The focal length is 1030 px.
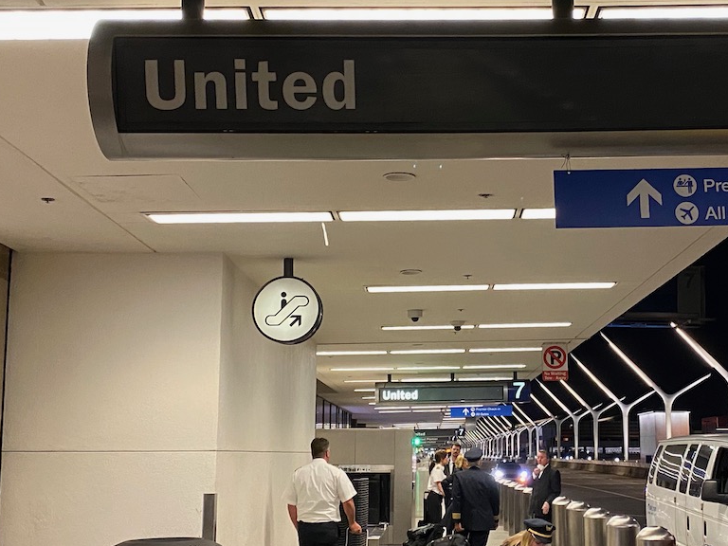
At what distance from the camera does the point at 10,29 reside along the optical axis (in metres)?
4.79

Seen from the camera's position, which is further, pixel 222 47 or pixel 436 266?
pixel 436 266

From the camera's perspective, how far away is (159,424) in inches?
372

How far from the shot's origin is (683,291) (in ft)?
168

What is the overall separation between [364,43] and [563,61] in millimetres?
719

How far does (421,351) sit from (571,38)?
57.2 feet

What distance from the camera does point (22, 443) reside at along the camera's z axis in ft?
31.2

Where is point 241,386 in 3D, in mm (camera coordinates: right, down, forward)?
(-1222, 1149, 10486)

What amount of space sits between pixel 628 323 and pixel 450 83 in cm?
5254

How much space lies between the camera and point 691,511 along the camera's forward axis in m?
11.7

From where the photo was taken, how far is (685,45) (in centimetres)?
369

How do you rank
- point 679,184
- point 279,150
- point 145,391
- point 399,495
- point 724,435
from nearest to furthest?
point 279,150 → point 679,184 → point 145,391 → point 724,435 → point 399,495

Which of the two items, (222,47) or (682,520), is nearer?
(222,47)

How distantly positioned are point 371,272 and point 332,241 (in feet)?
6.00

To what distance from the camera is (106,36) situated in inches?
153

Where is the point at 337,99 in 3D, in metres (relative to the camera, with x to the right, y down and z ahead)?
(-0.09, -0.62, 3.72)

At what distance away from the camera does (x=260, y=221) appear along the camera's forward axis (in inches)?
333

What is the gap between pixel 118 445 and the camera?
945cm

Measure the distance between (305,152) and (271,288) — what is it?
609 cm

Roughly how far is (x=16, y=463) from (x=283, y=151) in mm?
6683

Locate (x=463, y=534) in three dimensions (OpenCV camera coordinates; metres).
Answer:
(1.32, 3.49, 13.48)

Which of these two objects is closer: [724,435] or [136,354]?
[136,354]

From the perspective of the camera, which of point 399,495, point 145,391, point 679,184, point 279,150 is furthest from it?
point 399,495
